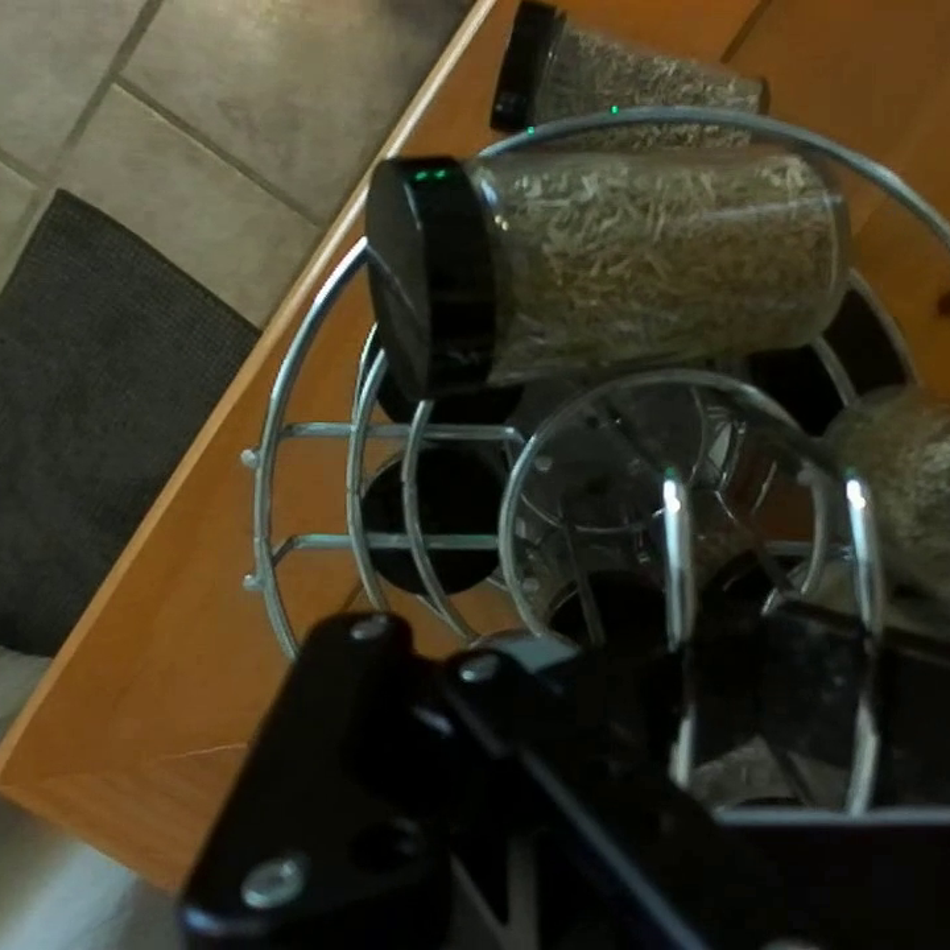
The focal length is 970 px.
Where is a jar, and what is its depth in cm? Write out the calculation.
Position in the image: (575, 261)
Opposite edges: (604, 153), (613, 365)
Size in pixels = √((613 − 604)² + (365 − 153)²) = 212 px
True size ≈ 4.1 cm
Depth = focal length × true size ÷ size in pixels = 970 × 4.1 ÷ 212 = 18.8 cm
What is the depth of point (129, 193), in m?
1.191
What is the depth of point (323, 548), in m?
0.390
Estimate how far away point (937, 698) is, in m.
0.105
